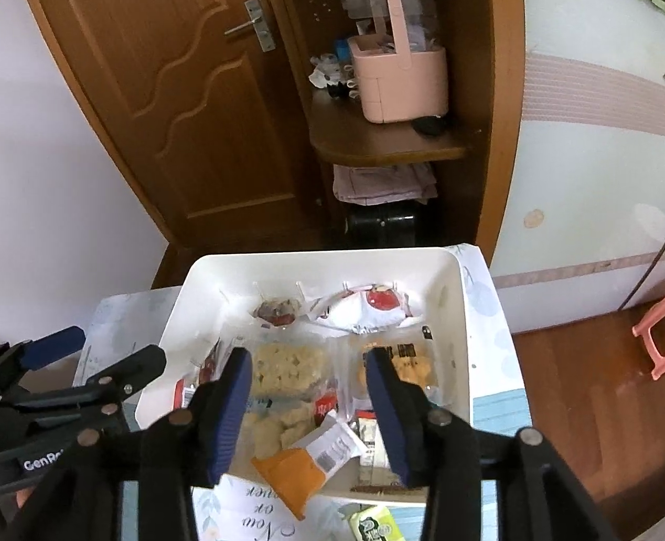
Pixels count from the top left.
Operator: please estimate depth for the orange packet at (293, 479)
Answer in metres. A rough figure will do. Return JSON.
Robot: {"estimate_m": 0.18}
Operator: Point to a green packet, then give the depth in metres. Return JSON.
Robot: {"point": [377, 535], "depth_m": 0.22}
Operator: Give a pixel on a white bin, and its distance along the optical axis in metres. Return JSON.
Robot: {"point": [456, 330], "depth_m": 0.29}
